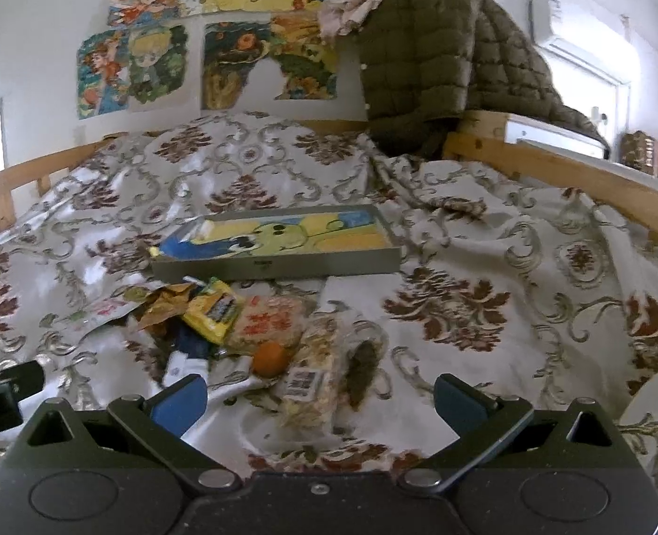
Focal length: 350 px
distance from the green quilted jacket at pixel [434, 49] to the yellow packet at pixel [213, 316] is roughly 87.7 centimetres
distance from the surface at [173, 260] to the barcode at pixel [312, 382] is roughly 30.0 centimetres
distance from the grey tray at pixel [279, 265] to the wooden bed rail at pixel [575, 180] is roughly 48.9 centimetres
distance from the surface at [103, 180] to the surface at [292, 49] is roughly 87.4 centimetres
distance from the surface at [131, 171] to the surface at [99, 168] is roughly 18.7 centimetres
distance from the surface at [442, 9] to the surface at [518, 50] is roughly 27.1 centimetres
